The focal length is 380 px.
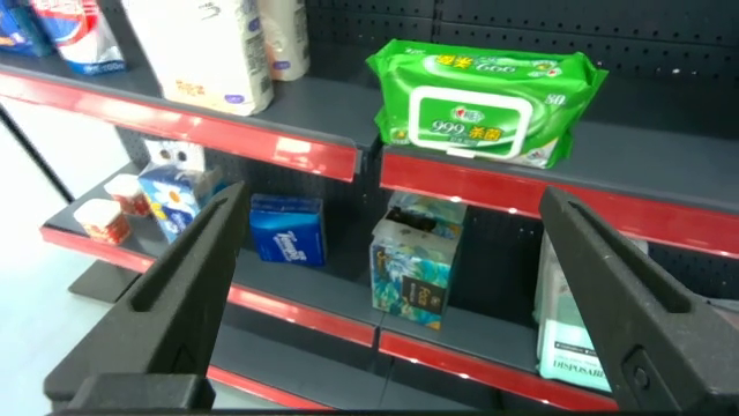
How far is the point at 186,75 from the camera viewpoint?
473mm

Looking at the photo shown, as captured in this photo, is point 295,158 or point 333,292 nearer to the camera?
point 295,158

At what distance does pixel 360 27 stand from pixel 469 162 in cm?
38.0

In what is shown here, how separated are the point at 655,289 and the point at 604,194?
337 millimetres

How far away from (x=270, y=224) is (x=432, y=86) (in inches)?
18.73

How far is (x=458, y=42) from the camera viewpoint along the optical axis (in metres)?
0.612

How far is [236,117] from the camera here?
1.554ft

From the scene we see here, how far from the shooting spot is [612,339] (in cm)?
9.0

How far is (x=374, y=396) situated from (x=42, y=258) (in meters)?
1.752

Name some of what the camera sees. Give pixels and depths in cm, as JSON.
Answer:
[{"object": "teal box", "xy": [416, 260], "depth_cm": 58.9}, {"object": "green wipes pack", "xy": [485, 102], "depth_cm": 35.5}, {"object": "blue box", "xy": [286, 228], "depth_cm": 73.9}]

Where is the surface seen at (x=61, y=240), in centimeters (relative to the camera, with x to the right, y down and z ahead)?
(-79.4, 7.2, 96.9)

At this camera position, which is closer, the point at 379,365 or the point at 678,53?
the point at 678,53

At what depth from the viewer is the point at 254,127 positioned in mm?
466

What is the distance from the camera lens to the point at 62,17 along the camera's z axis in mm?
524

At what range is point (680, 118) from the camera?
1.568 ft

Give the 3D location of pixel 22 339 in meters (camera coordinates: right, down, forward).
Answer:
(-1.446, 0.525, 1.569)

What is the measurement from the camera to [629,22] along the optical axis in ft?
1.724

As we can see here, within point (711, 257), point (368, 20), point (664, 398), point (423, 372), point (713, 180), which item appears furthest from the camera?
point (423, 372)
